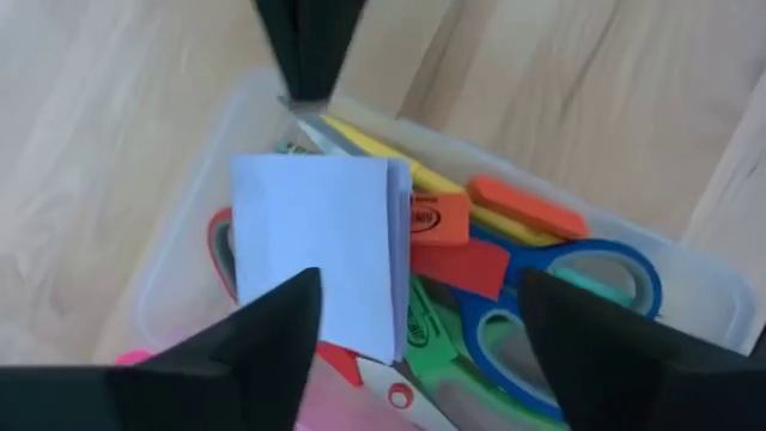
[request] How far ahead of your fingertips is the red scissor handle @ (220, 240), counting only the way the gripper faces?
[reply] Approx. 7.6 cm.
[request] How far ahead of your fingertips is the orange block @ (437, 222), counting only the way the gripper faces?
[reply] Approx. 4.5 cm.
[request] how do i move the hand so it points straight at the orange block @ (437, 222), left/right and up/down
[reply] Move the gripper 1.0 cm right and 0.3 cm up.
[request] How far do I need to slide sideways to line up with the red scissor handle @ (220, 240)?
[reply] Probably 9.1 cm left.
